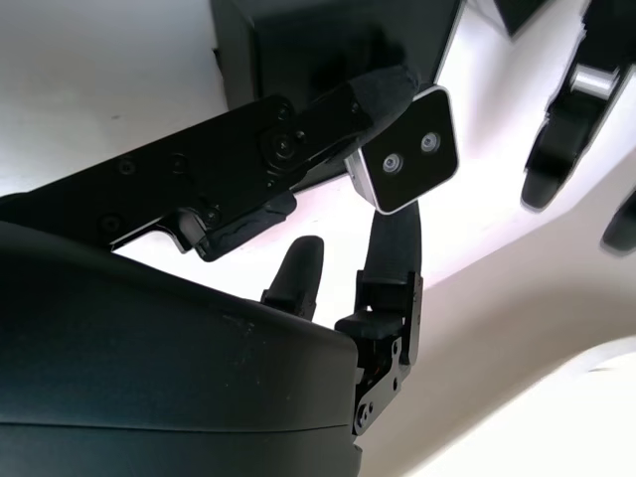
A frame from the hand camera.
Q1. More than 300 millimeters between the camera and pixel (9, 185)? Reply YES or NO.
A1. NO

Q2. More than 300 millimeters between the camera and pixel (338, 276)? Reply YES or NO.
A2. YES

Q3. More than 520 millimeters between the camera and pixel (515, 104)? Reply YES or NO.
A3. NO

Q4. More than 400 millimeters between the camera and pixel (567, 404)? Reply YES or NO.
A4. YES

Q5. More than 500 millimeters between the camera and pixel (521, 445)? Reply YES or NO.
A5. YES

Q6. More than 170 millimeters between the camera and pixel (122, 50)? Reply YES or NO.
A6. NO

